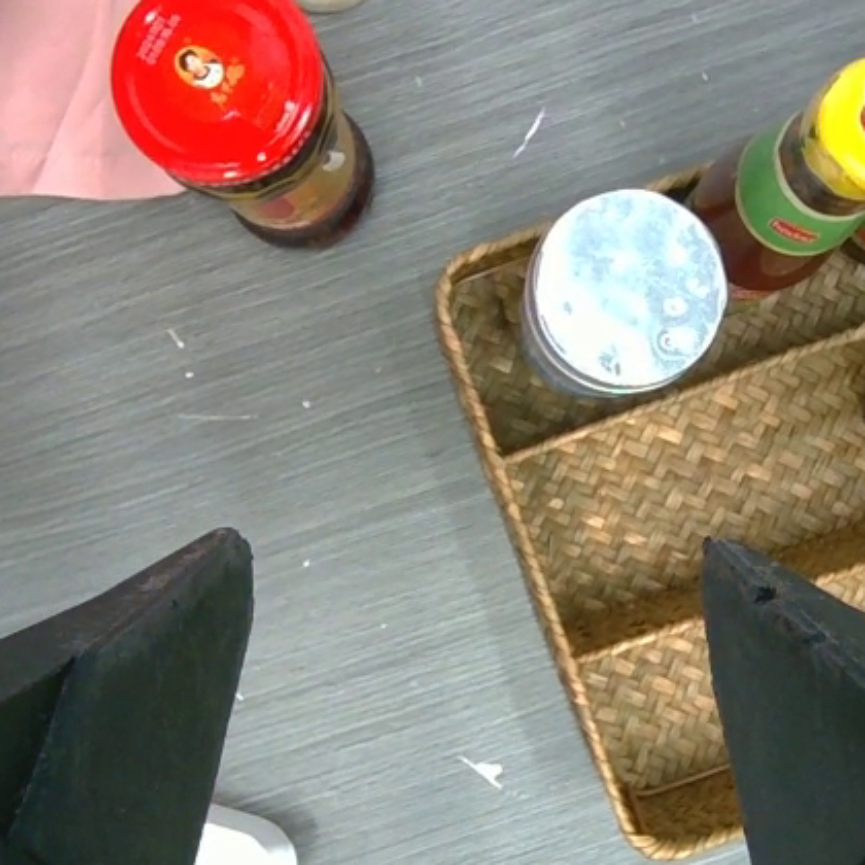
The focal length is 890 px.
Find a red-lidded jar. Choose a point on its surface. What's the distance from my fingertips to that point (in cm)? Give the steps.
Where the fingertips would meet: pixel (473, 544), depth ~ 14.9 cm
Red-lidded jar: pixel (223, 87), depth ~ 27.1 cm
Ahead = object depth - fingertip depth = 27.1 - 14.9 = 12.2 cm
Right of the fingertips ~ -7.8 cm
Down from the fingertips ~ -12.5 cm
Straight-line distance = sqrt(ahead**2 + right**2 + down**2) = sqrt(12.2**2 + (-7.8)**2 + (-12.5)**2) = 19.1 cm
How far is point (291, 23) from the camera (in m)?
0.27
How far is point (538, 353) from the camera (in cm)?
29.6
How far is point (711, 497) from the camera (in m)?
0.41
